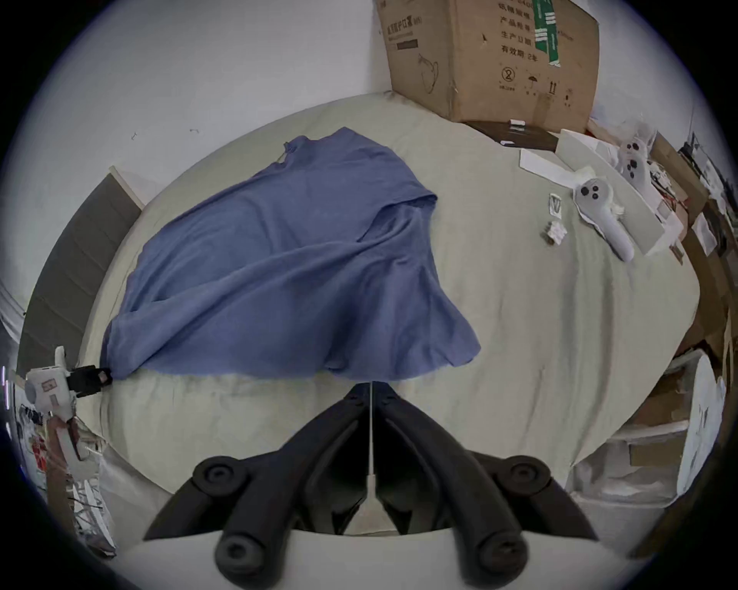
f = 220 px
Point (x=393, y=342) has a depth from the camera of 0.160m.
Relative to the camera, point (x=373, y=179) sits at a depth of 0.263m.
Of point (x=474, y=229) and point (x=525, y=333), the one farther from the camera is point (x=474, y=229).
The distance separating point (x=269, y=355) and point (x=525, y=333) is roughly 0.210m.
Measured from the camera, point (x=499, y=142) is 0.299m away.
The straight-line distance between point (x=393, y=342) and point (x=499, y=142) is 0.423m.
